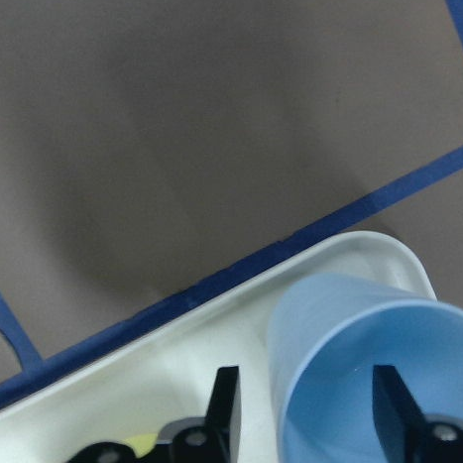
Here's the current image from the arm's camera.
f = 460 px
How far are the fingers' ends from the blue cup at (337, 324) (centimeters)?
approx 2.9 centimeters
